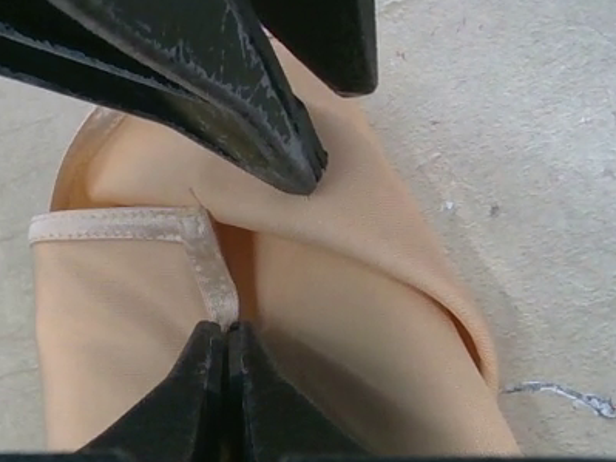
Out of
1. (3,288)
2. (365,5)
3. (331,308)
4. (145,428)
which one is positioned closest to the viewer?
(145,428)

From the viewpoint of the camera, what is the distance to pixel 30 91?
0.729 feet

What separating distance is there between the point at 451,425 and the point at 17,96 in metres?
0.182

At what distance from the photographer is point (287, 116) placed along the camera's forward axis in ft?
0.360

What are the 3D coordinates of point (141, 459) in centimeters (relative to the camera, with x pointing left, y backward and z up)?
(1.9, -7.3, -2.6)

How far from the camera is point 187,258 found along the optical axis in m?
0.153

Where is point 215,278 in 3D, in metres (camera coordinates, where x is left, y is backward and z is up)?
(0.021, -0.150, -0.011)

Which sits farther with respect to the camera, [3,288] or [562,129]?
[3,288]

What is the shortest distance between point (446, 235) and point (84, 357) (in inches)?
3.51

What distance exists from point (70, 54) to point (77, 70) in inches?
0.73

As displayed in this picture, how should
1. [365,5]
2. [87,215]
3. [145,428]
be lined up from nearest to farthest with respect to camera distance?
[145,428]
[365,5]
[87,215]

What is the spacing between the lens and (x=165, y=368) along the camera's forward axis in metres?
0.150

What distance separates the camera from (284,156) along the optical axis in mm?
116

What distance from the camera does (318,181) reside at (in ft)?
0.456

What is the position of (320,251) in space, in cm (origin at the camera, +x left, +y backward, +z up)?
(-0.2, -14.0, -0.4)

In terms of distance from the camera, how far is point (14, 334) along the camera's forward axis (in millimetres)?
185

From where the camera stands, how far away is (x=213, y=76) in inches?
3.35

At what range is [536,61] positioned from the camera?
154 mm

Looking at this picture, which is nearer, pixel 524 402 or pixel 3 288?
pixel 524 402

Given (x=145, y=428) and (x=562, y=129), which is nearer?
(x=145, y=428)

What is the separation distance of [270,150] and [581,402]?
72mm

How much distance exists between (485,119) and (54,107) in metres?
0.137

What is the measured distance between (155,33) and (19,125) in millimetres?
169
